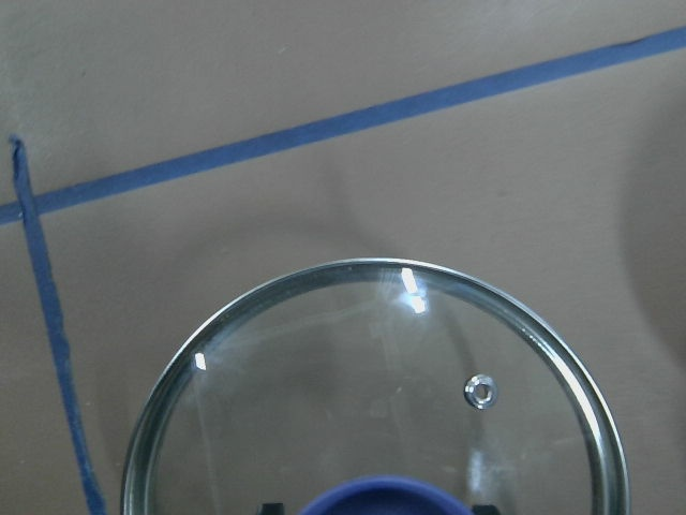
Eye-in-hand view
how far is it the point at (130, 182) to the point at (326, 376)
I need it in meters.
around 0.135 meters
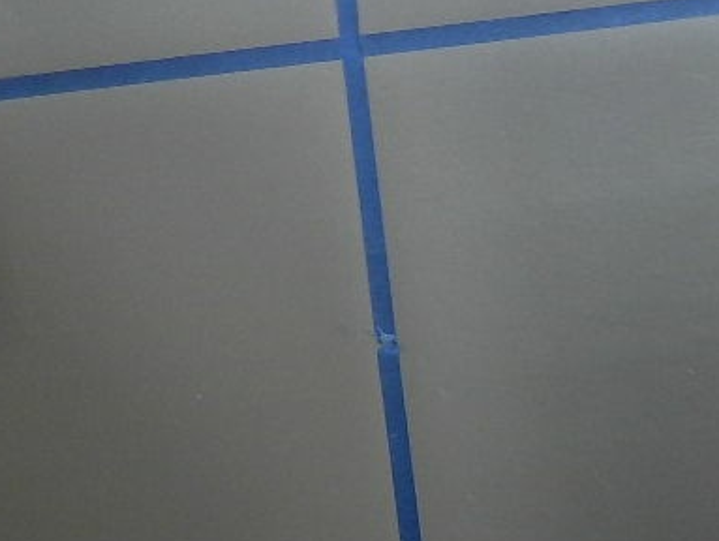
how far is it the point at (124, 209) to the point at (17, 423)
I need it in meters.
around 0.108 meters
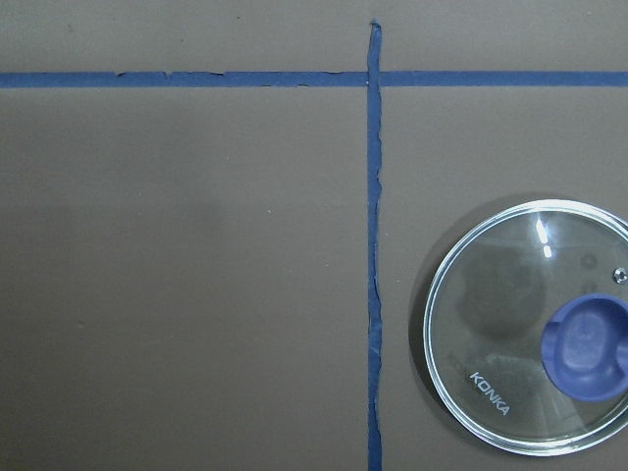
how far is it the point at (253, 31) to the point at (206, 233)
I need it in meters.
around 0.135 meters
